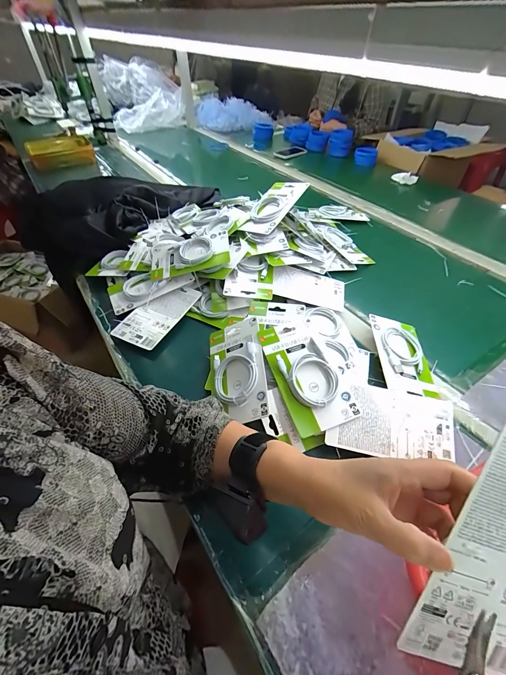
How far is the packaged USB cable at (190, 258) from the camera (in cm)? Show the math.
Endpoints: (151, 262), (229, 247)
Physical size ≈ 17.6 cm
Size in pixels = sqrt((229 - 151)^2 + (262 - 247)^2) = 79 px
Focal length ≈ 290 px
Distance = focal length * physical size / size in pixels = 290 * 17.6 / 79 = 64.6 cm
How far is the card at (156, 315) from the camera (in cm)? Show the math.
Endpoints: (131, 344), (189, 287)
Physical size ≈ 16.8 cm
Size in pixels = sqrt((189 - 131)^2 + (344 - 287)^2) = 81 px
Distance = focal length * physical size / size in pixels = 290 * 16.8 / 81 = 60.1 cm
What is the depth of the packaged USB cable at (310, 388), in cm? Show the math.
Endpoints: (288, 324), (333, 427)
Physical size ≈ 17.5 cm
Size in pixels = sqrt((333 - 288)^2 + (427 - 324)^2) = 112 px
Distance = focal length * physical size / size in pixels = 290 * 17.5 / 112 = 45.3 cm
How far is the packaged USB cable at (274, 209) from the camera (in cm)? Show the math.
Endpoints: (239, 229), (308, 183)
Physical size ≈ 19.2 cm
Size in pixels = sqrt((308 - 239)^2 + (229 - 183)^2) = 83 px
Distance = focal length * physical size / size in pixels = 290 * 19.2 / 83 = 67.1 cm
